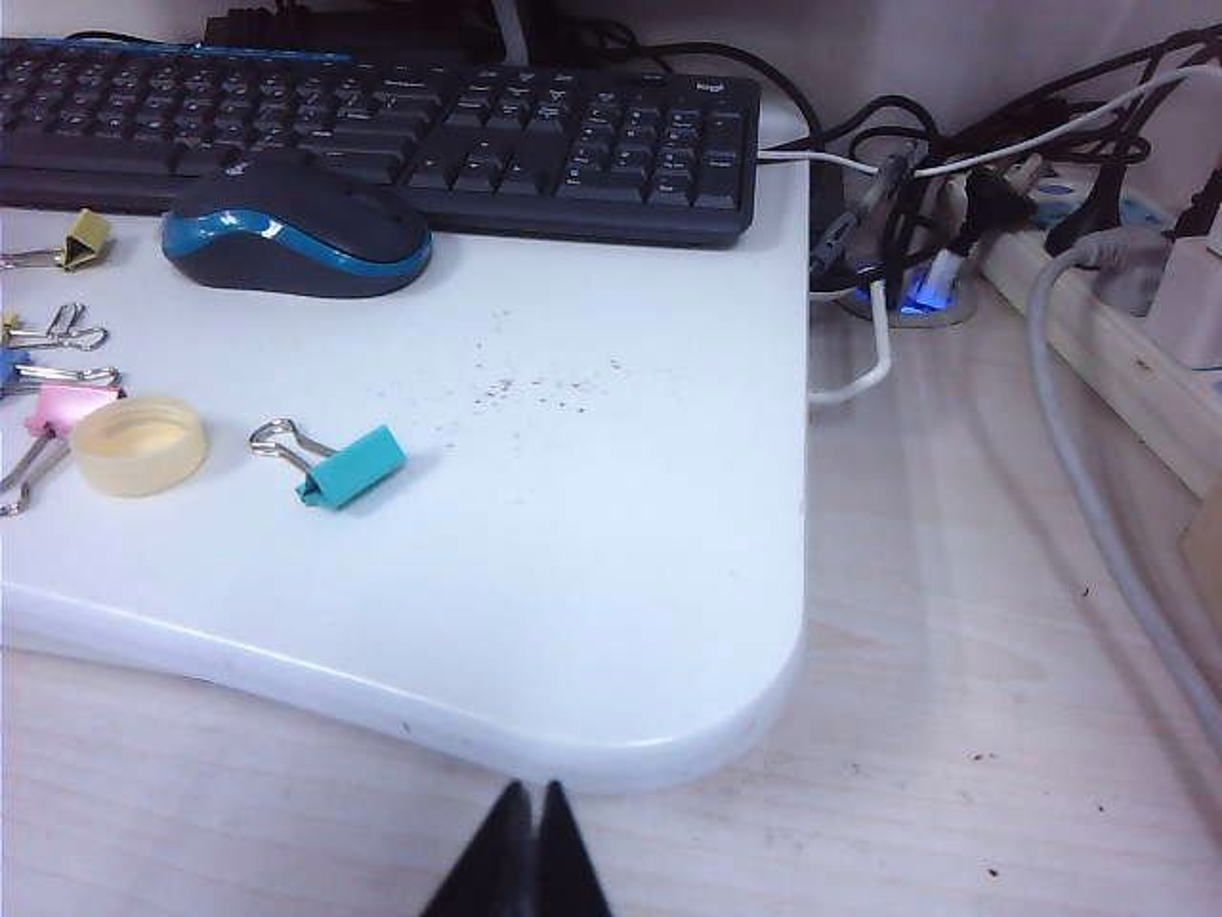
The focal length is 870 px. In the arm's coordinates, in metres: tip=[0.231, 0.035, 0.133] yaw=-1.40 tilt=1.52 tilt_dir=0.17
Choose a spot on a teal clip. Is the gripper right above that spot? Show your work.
Teal clip: at (350, 467)
Going straight down, the gripper lands: below the image
Error right in the image: about -0.065 m
Error up in the image: about 0.130 m
Image right, in the arm's axes = (cos(yaw), sin(yaw)) = (cos(-1.40), sin(-1.40)) = (0.170, -0.985)
Image up, in the arm's axes = (-sin(yaw), cos(yaw)) = (0.985, 0.170)
Move = error right * image right + error up * image up = -0.065 * (0.170, -0.985) + 0.130 * (0.985, 0.170) = (0.117, 0.086) m
New position = tip + move = (0.231, 0.035) + (0.117, 0.086) = (0.348, 0.121) m
Distance to move = sqrt(0.117^2 + 0.086^2) = 0.145 m
Lined up (within 0.02 m)? 0.145 >= 0.02, so no
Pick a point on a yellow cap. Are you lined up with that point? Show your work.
Yellow cap: at (138, 442)
Going straight down, the gripper lands: below the image
Error right in the image: about -0.130 m
Error up in the image: about 0.146 m
Image right, in the arm's axes = (cos(yaw), sin(yaw)) = (cos(-1.40), sin(-1.40)) = (0.170, -0.985)
Image up, in the arm's axes = (-sin(yaw), cos(yaw)) = (0.985, 0.170)
Move = error right * image right + error up * image up = -0.130 * (0.170, -0.985) + 0.146 * (0.985, 0.170) = (0.122, 0.153) m
New position = tip + move = (0.231, 0.035) + (0.122, 0.153) = (0.353, 0.188) m
Distance to move = sqrt(0.122^2 + 0.153^2) = 0.196 m
Lined up (within 0.02 m)? 0.196 >= 0.02, so no
